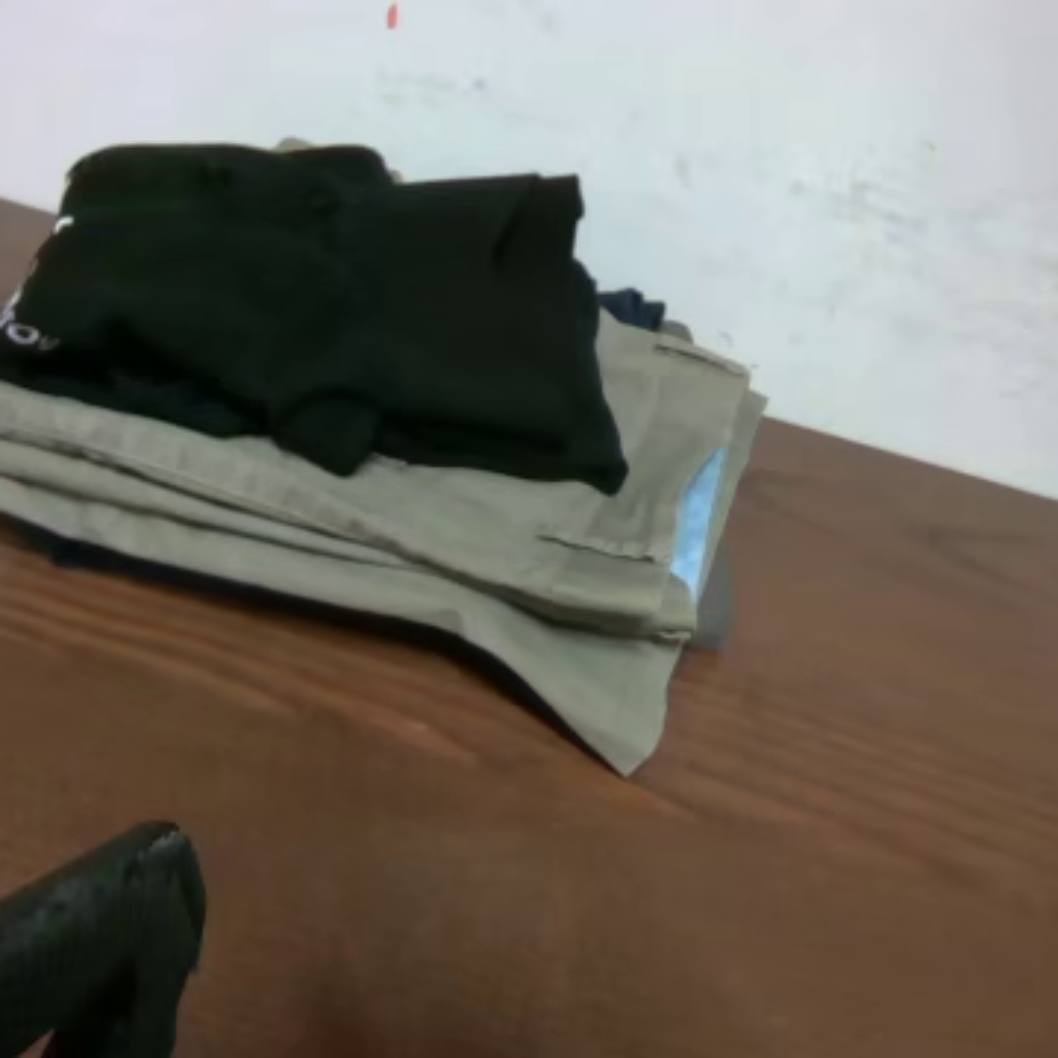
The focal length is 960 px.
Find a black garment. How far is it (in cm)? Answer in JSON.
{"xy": [310, 304], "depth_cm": 33.3}
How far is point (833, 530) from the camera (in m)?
0.52
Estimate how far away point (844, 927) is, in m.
0.30
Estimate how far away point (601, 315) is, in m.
0.44
